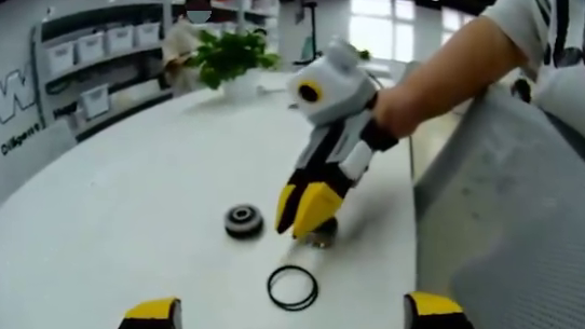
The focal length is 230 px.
width across the small metal wheel near (x=243, y=219)	4.1 cm
the small metal wheel near (x=243, y=219) depth (from camera)	24.3 cm
